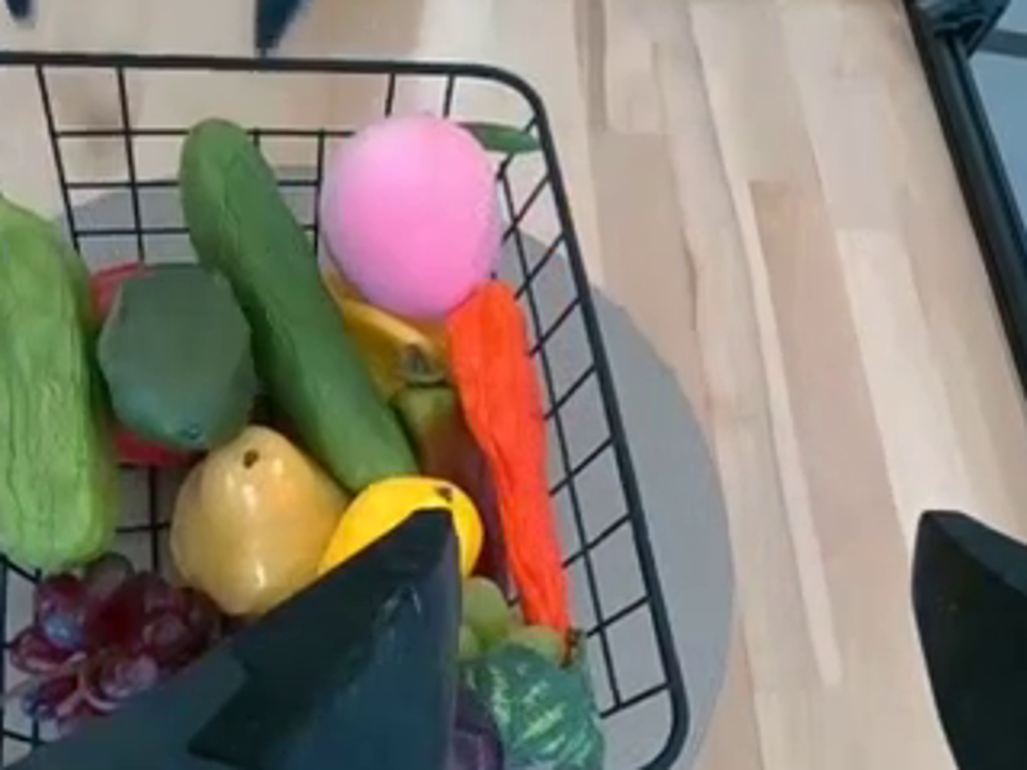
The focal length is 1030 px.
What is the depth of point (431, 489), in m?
0.36
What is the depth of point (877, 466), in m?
0.54
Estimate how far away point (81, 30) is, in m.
0.54
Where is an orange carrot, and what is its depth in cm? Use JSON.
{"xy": [486, 325], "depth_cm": 40.3}
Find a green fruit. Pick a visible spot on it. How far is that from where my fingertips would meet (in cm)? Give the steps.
Where the fingertips would meet: pixel (668, 566), depth ≈ 10.9 cm
Green fruit: pixel (49, 470), depth ≈ 33.5 cm
Ahead = object depth - fingertip depth = 33.5 - 10.9 = 22.6 cm
Right of the fingertips ≈ -18.0 cm
Down from the fingertips ≈ 0.7 cm
Total distance = sqrt(ahead^2 + right^2 + down^2) = sqrt(22.6^2 + (-18.0)^2 + 0.7^2) = 28.9 cm
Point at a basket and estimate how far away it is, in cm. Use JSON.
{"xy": [287, 101], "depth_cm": 55.2}
